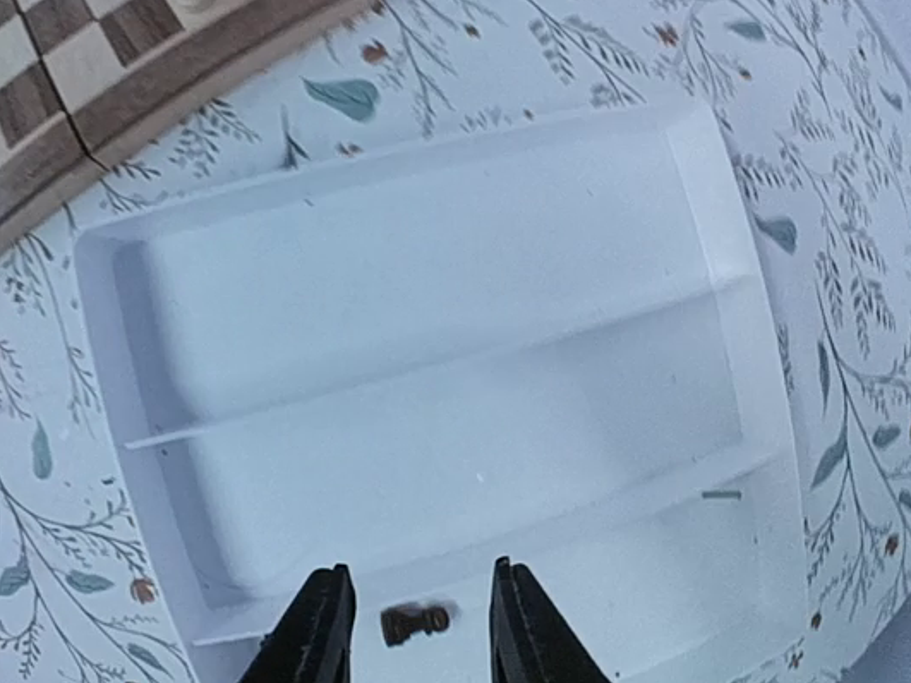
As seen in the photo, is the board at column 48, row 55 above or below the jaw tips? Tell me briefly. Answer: In the photo, the board at column 48, row 55 is above the jaw tips.
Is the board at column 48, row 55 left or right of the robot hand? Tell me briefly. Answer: Hmm, left.
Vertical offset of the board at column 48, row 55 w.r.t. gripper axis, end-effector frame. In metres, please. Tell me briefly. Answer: About 0.092 m up.
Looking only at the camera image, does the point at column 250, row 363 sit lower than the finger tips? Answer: No.
